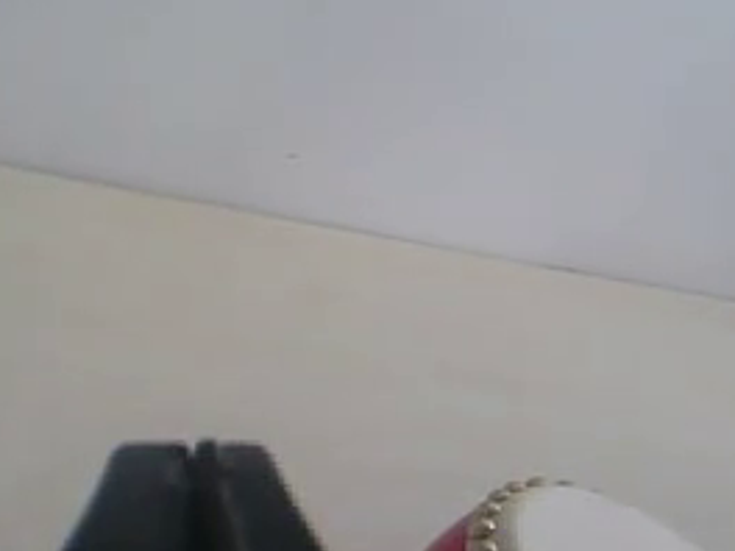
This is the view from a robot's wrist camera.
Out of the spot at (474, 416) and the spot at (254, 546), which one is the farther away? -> the spot at (474, 416)
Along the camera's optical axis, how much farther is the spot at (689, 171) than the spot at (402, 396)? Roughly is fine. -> 23cm
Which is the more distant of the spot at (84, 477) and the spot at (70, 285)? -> the spot at (70, 285)
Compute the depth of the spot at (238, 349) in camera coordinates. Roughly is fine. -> 69cm
